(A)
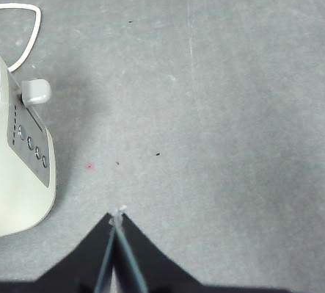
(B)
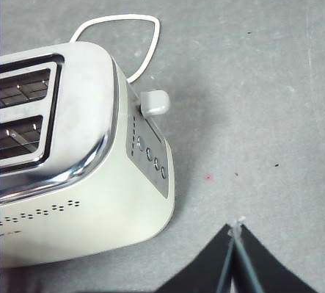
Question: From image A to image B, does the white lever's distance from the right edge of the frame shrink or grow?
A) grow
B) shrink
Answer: B

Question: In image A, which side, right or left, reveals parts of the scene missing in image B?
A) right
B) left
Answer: A

